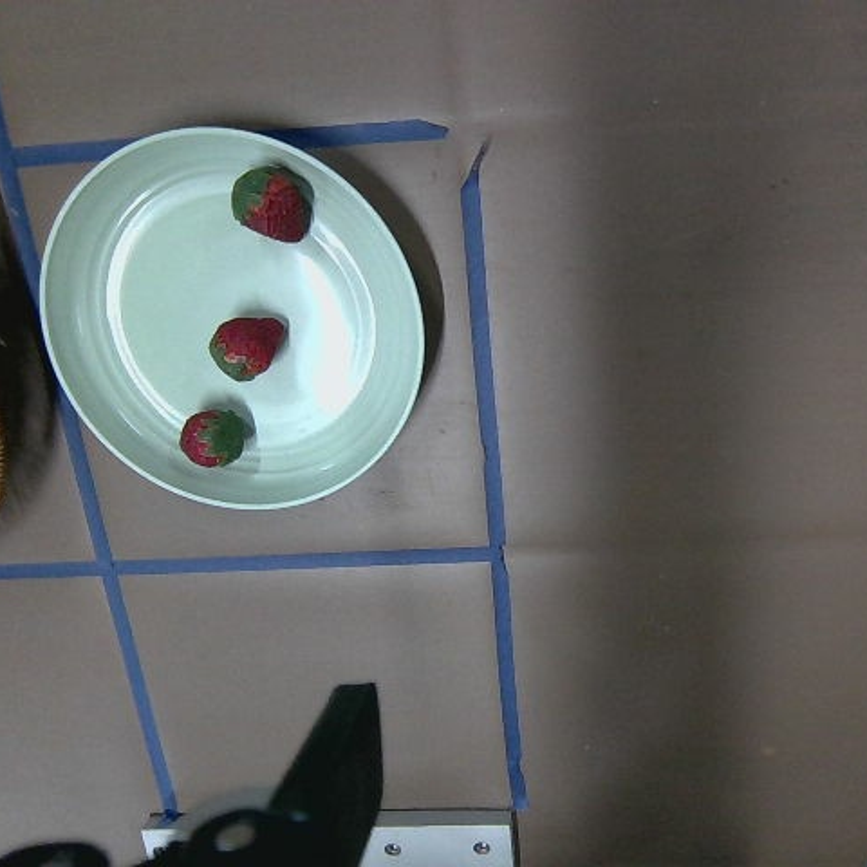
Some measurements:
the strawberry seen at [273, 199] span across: 38 mm
